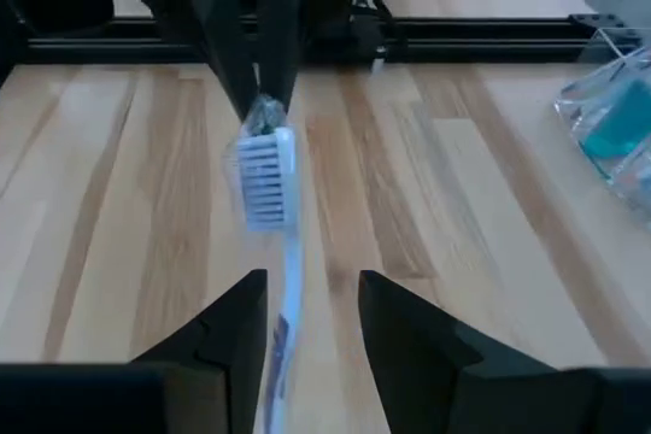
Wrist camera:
Operator: Can you confirm the toothbrush at (x=270, y=192) lies to the right of the end effector?
Robot: no
Operator: In the wrist camera image, does the gripper need to move up or down to point straight at the toothbrush at (x=270, y=192)?
Robot: up
